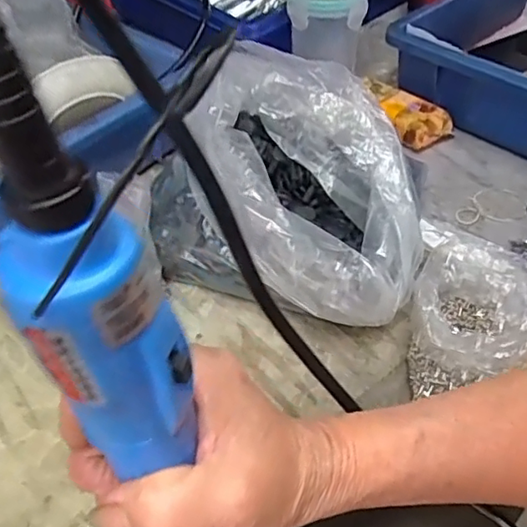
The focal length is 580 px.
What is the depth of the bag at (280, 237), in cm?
43.5
